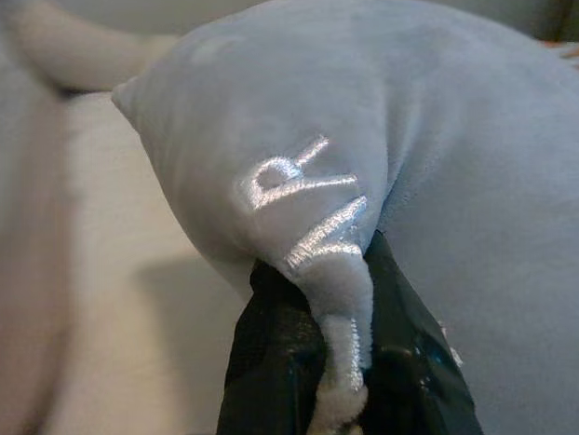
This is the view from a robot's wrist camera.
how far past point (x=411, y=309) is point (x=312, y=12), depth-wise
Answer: About 9.9 cm
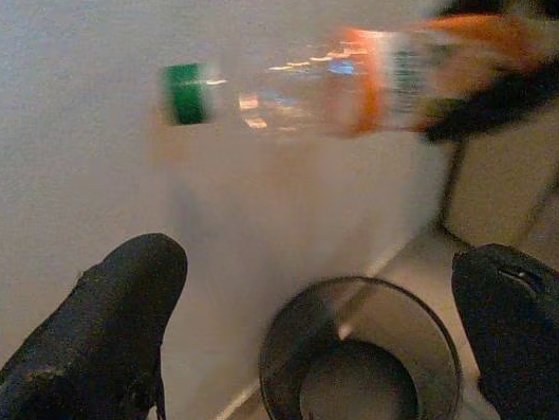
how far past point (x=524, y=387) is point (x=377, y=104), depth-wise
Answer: About 13.8 cm
